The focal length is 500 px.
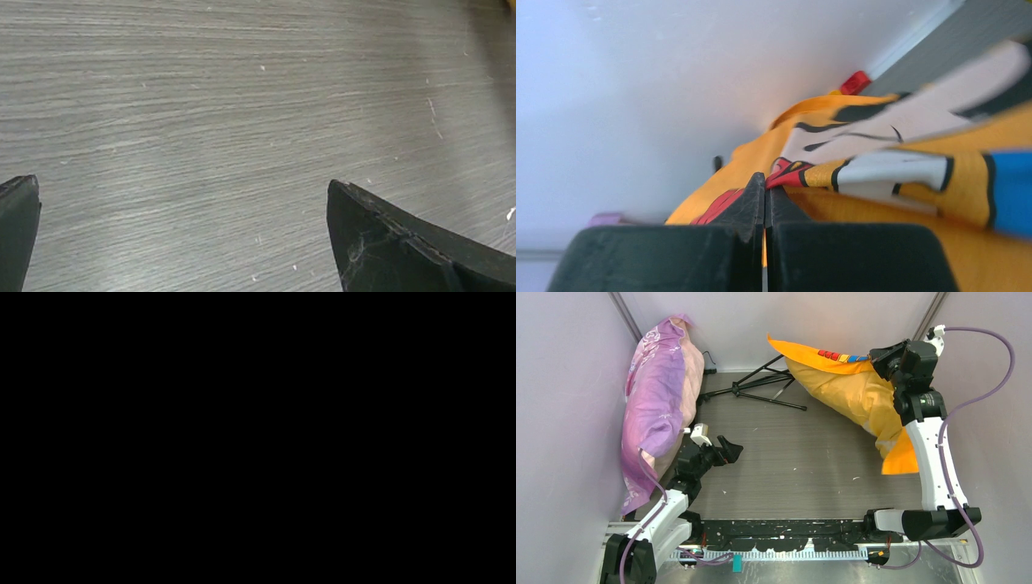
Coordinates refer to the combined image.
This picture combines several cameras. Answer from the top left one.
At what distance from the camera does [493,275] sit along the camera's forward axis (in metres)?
0.081

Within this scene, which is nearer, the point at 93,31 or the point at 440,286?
the point at 440,286

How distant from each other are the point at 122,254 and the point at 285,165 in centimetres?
13.0

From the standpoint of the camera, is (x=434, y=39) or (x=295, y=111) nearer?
(x=295, y=111)

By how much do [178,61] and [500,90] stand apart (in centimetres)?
42.7

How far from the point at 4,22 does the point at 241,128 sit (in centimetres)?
15.0

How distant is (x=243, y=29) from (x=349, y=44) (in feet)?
0.375

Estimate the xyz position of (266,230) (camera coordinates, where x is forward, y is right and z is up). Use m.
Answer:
(0.307, 0.004, -0.051)

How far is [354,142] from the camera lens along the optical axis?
38.6cm

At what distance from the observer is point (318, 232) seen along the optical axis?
0.337 metres

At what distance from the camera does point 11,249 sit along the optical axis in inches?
4.72

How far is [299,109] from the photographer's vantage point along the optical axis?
0.351 metres

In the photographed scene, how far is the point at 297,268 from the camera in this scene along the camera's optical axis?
0.319m

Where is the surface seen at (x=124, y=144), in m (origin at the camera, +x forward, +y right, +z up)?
(0.253, -0.070, 0.001)

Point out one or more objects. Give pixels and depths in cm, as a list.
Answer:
- bare table (162, 23): 28.6 cm

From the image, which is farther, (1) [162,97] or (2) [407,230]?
(1) [162,97]

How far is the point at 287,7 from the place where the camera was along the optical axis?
0.368m

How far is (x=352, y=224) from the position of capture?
0.132 meters
